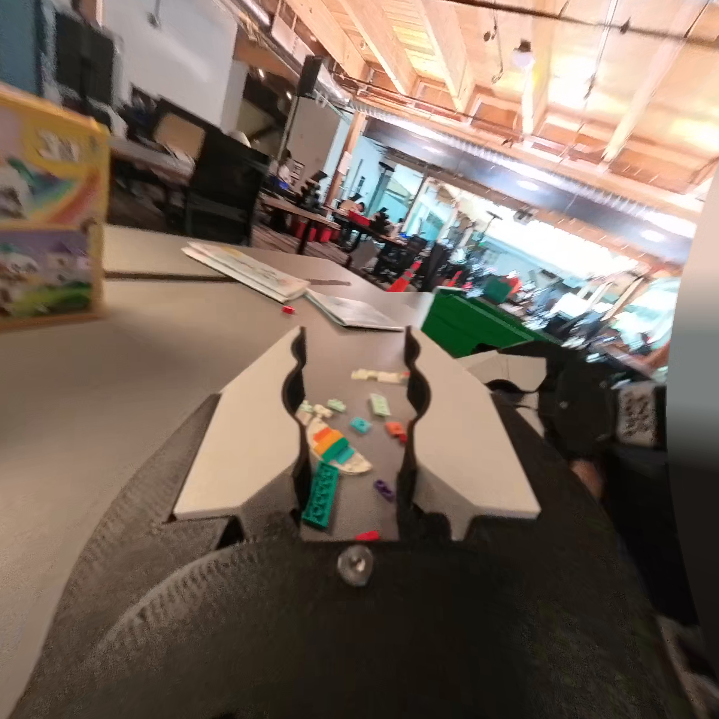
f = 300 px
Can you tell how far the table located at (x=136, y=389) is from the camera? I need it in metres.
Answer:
0.21 m or so.
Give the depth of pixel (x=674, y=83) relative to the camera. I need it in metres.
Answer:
Roughly 3.29 m from the viewpoint.
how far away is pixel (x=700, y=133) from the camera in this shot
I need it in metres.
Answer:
Pixel (x=700, y=133) sits about 3.76 m away.
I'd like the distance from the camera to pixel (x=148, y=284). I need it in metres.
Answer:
The depth is 0.34 m.
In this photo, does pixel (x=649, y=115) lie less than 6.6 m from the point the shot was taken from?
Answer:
yes
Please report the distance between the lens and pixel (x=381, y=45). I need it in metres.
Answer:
About 4.55 m.
